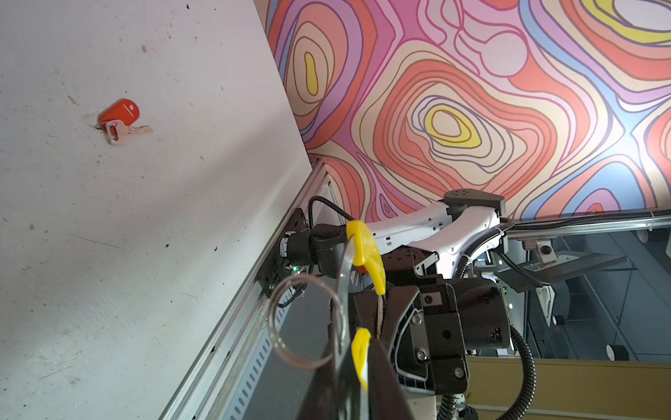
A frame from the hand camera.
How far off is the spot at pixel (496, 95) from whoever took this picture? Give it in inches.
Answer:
Depth: 24.1 in.
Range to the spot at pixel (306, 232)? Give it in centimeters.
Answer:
The depth is 55.5 cm.
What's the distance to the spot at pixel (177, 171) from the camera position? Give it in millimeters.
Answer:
Its depth is about 382 mm.
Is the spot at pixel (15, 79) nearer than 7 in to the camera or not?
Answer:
no
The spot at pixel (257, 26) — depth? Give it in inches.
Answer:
Roughly 22.9 in from the viewpoint.
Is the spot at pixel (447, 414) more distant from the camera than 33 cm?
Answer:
no
